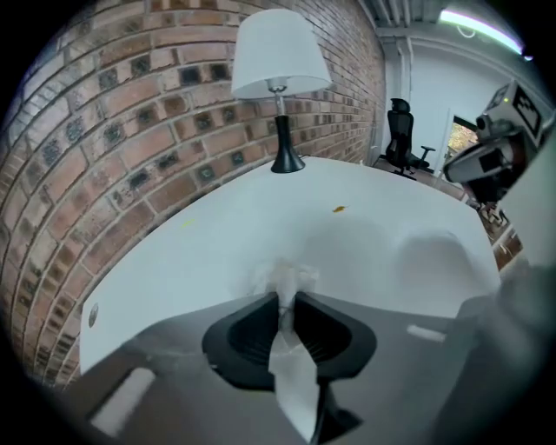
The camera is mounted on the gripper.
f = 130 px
Compute the norm of the vector from the small orange crumb at pixel (338, 209) to the white table at pixel (365, 234). (Unit: centimeters)
6 centimetres
Of the white table at pixel (365, 234) and the spot at pixel (181, 169), which one is farther from the camera?
the spot at pixel (181, 169)
Under 18 centimetres from the camera, the crumpled white tissue at pixel (286, 285)? (yes/no)
yes
